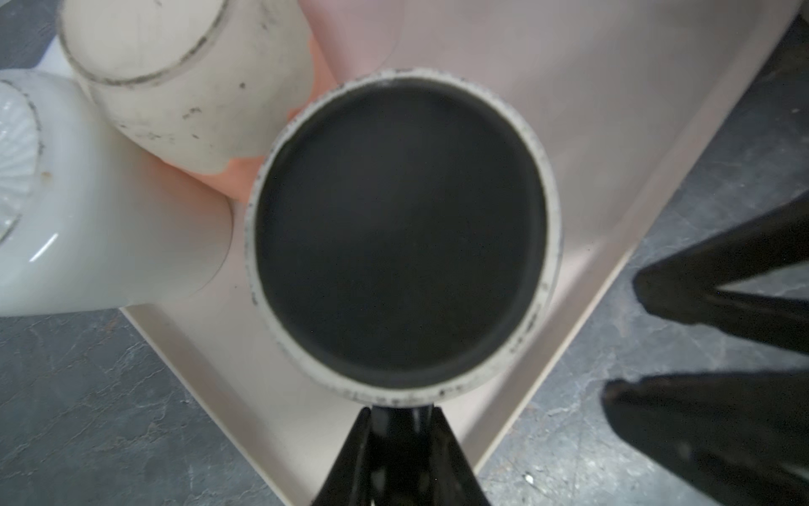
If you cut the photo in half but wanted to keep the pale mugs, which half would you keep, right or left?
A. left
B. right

A. left

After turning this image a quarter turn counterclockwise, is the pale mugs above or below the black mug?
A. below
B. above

A. below

